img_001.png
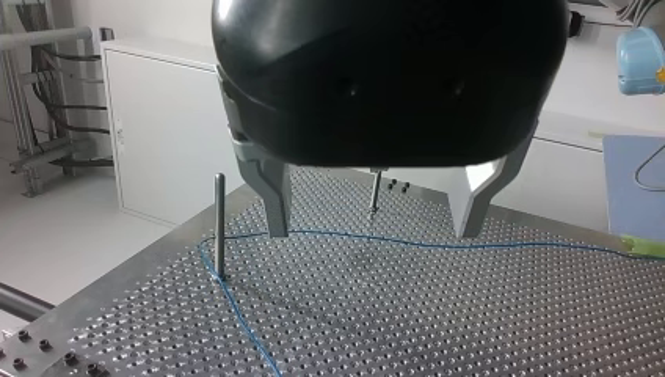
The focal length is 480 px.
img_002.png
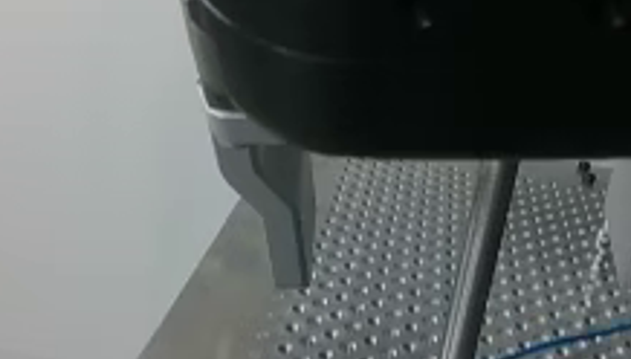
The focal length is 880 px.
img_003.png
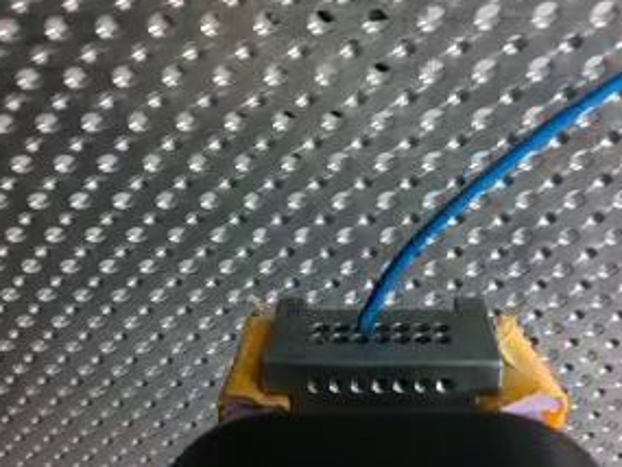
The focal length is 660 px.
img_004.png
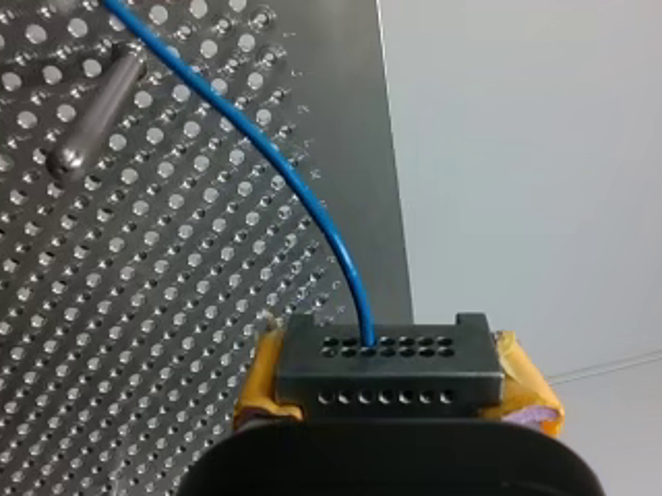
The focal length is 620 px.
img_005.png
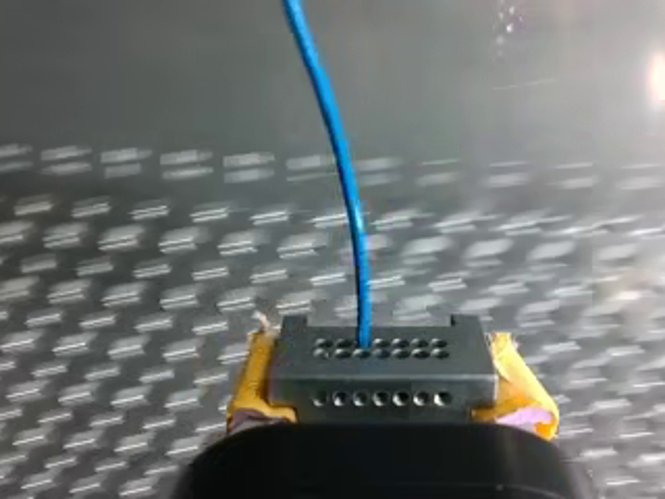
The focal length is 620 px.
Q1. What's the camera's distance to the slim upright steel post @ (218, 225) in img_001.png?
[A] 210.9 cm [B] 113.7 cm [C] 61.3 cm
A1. [C]

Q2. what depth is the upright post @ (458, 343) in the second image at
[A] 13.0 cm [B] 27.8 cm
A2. [B]

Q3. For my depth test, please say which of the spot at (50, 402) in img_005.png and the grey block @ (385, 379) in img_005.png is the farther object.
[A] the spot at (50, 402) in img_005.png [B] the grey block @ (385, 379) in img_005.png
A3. [A]

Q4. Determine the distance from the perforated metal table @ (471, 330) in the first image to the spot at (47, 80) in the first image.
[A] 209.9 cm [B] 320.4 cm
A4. [A]

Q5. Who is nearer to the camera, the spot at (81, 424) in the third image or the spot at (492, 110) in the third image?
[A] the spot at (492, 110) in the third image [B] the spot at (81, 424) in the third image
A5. [A]

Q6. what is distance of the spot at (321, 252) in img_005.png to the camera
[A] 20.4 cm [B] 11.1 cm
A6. [A]

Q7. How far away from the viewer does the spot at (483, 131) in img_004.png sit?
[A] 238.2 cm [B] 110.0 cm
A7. [B]

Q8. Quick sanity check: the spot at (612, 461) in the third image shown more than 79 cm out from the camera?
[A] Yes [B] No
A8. [B]

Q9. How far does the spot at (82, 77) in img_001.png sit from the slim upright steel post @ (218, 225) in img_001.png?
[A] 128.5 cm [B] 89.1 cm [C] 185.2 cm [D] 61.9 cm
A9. [C]

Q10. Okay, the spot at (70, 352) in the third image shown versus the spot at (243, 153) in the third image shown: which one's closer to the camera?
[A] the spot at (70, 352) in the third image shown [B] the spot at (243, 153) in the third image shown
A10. [B]

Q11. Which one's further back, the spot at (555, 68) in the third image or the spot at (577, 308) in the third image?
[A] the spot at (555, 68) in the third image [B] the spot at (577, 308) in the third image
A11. [B]

